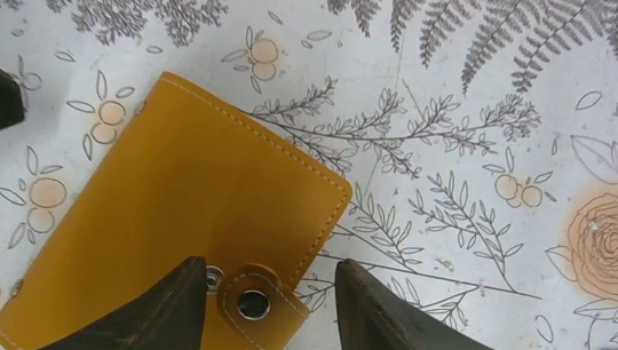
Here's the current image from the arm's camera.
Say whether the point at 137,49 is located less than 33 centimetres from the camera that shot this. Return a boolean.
True
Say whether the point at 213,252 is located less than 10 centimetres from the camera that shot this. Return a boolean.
False
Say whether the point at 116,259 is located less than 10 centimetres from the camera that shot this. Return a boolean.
False
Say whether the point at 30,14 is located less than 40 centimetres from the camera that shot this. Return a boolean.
True
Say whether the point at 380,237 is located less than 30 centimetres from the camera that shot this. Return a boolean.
True
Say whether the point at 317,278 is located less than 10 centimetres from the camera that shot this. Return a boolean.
False
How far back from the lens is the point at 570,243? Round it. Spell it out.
Nineteen centimetres.
